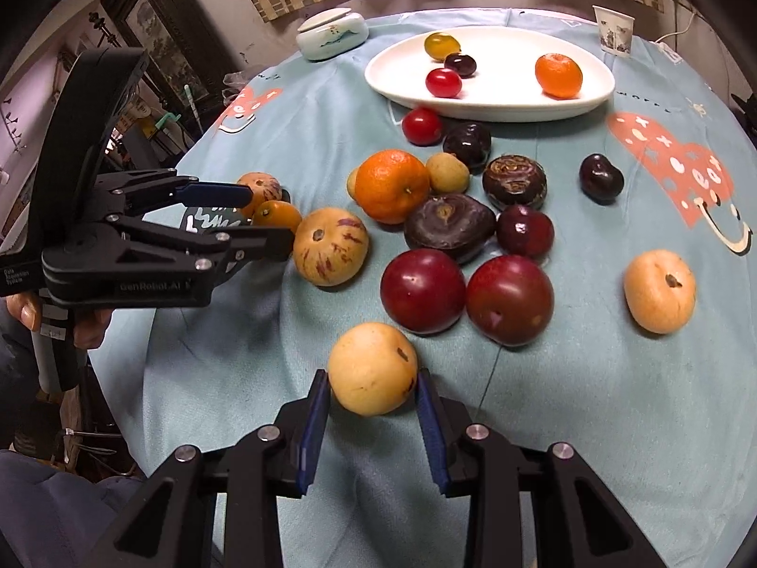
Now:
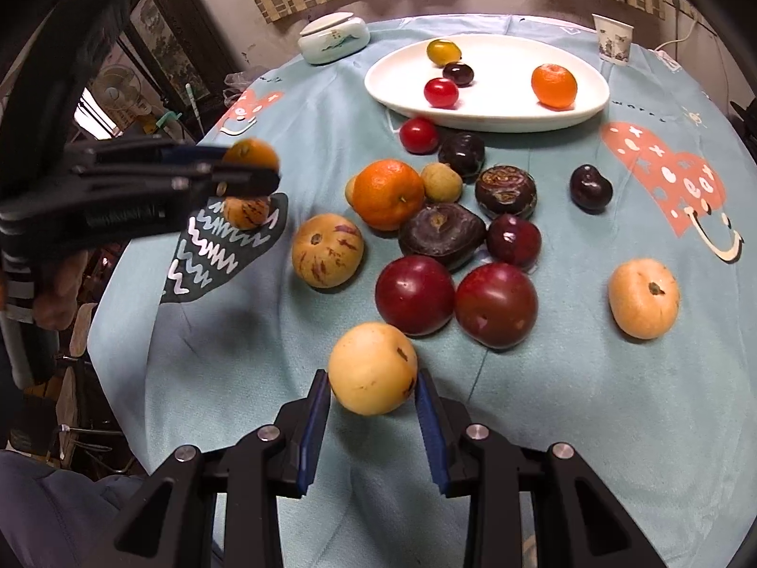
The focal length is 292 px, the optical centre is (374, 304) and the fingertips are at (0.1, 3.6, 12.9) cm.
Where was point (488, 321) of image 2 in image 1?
[502, 317]
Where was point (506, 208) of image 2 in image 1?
[516, 198]
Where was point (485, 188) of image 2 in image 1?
[493, 178]
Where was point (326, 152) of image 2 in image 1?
[326, 146]
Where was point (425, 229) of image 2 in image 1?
[432, 221]
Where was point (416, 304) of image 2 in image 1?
[425, 300]
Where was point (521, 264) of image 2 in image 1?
[534, 256]
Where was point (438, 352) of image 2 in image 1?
[448, 351]
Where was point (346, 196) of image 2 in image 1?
[348, 190]
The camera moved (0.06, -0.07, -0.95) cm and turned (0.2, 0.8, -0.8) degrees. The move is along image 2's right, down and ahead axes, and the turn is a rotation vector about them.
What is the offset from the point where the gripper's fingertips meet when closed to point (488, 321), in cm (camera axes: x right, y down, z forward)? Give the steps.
In image 1: (502, 317)
Lens distortion: small
With the camera's turn undone = (502, 317) rotated by (-0.2, -0.8, 0.8) degrees = (497, 320)
Disparity in x = 497 − 488 = 9 px, too small to triangulate
Depth ≈ 11.7 cm
Right of the camera ≈ 4.8 cm
Down from the camera ≈ 0.7 cm
Offset = (right, down, depth) − fingertips = (4.8, 0.7, 11.7) − (0.1, 3.6, 12.9) = (4.7, -2.9, -1.2) cm
Between the fingers? no
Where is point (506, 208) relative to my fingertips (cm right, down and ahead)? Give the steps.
In image 1: (516, 198)
Lens distortion: too large to triangulate
Depth ≈ 15.0 cm
Right of the camera ≈ 7.7 cm
Down from the camera ≈ -5.6 cm
Offset = (right, down, depth) − fingertips = (7.7, -5.6, 15.0) − (0.1, 3.6, 12.9) = (7.6, -9.2, 2.1) cm
Between the fingers? no
